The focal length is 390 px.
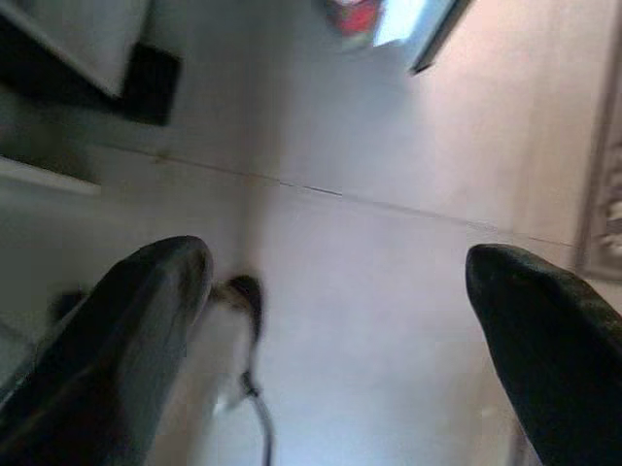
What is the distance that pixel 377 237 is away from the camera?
63.7 centimetres

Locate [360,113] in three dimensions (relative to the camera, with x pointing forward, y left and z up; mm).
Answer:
(638, -84, 184)

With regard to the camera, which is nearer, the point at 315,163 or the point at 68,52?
the point at 68,52

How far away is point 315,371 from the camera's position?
2.097 feet

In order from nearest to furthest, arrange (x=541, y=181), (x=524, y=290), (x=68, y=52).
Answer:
(x=524, y=290) → (x=68, y=52) → (x=541, y=181)

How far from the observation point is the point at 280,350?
640 mm

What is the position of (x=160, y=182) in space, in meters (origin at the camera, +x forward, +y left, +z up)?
(0.636, 0.238, 0.072)

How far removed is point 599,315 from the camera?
0.063 m

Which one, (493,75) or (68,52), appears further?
(493,75)

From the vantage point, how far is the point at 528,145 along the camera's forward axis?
0.638m

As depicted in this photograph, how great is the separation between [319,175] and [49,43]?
386mm

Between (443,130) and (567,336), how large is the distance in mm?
624

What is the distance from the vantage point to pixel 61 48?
483 millimetres

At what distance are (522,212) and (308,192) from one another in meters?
0.347

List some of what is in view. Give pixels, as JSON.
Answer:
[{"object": "black cable", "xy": [267, 435]}]

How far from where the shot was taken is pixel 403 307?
0.631m

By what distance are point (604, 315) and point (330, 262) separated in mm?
578

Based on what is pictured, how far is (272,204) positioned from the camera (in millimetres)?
638
